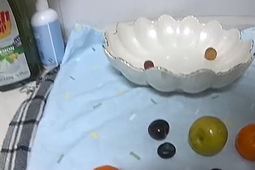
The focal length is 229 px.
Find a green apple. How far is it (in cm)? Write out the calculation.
Location: (208, 136)
Edge pixels: (208, 116), (208, 156)
Apparent span = 156 − 116 = 40 px
True span ≈ 4.8 cm
Depth = focal length × true span ÷ apparent span = 229 × 4.8 ÷ 40 = 27.5 cm
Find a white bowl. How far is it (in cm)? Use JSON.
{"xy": [180, 57], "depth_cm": 47.0}
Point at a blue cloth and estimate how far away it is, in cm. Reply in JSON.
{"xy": [105, 102], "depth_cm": 35.8}
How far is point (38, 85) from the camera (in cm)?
40.3
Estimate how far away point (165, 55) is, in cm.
47.9
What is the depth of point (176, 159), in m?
0.273
